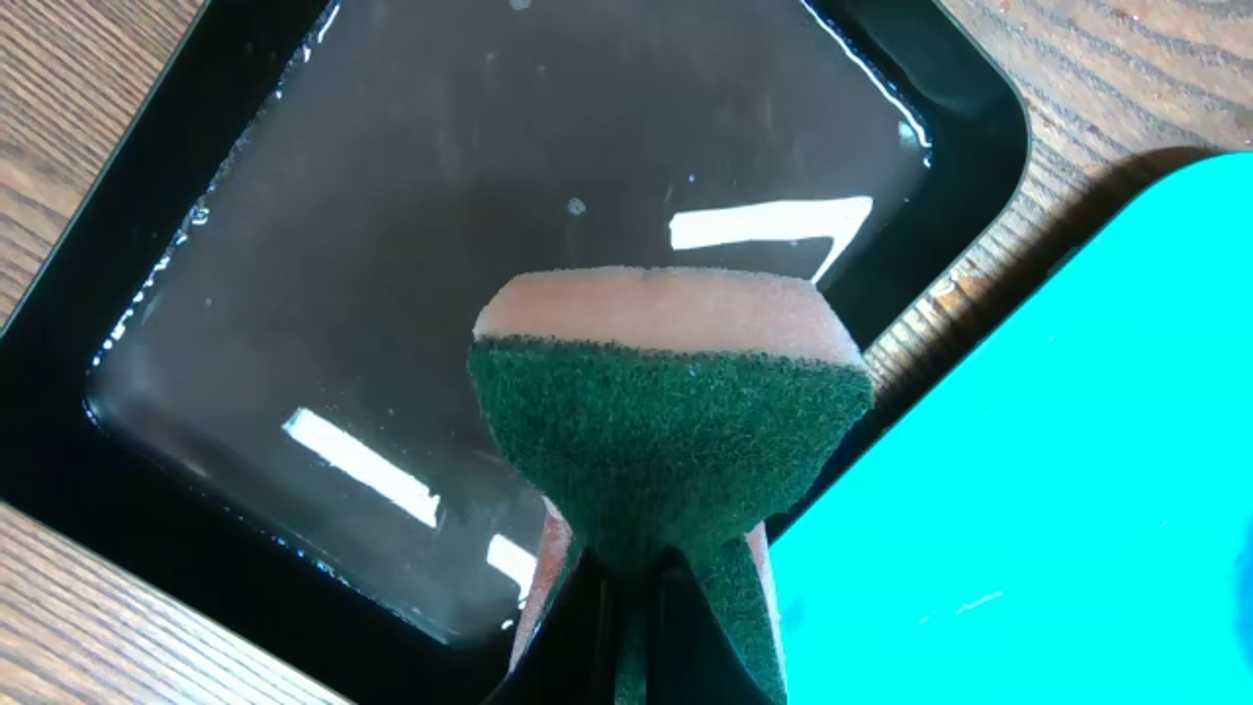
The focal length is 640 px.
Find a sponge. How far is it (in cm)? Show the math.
Location: (672, 382)
Edge pixels: (480, 402), (802, 495)
Span in pixels = sqrt((802 - 480)**2 + (495 - 402)**2) = 335 px
True span ~ 4.5 cm
Distance from the camera = focal length * true span / span in pixels = 640 * 4.5 / 335 = 8.6 cm
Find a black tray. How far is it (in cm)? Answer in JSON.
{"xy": [89, 488], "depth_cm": 20.2}
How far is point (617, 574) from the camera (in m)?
0.085
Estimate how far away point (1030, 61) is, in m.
0.201
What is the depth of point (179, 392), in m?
0.215
